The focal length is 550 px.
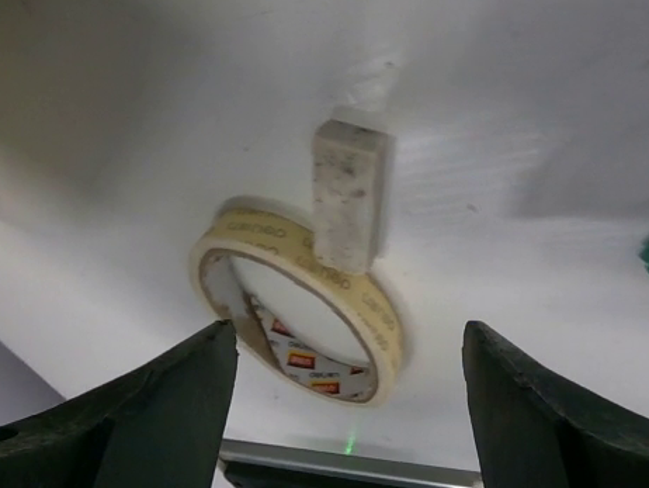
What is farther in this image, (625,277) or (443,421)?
(443,421)

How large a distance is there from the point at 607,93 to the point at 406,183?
65 mm

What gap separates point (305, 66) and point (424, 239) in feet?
0.225

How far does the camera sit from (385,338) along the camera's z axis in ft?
0.706

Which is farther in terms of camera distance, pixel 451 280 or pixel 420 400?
pixel 420 400

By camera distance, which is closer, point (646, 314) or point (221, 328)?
point (221, 328)

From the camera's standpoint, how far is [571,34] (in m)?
0.127

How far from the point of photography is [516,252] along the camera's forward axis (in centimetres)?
17.5

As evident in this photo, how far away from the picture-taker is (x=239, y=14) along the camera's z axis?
0.537 ft

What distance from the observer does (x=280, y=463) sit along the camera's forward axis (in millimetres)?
365

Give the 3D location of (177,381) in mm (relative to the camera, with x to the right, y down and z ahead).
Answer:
(-28, 26, 106)

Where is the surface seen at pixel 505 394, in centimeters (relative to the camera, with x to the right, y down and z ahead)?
(3.4, 2.8, 9.9)

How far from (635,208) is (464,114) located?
5.4cm

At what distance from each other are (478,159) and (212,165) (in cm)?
10.0

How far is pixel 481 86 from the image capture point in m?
0.145

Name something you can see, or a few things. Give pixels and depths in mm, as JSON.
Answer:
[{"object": "tape roll", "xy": [301, 303], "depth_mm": 244}, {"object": "white eraser", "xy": [353, 190], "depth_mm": 172}]

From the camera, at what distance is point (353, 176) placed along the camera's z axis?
0.169m

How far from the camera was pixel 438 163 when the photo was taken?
0.545 feet
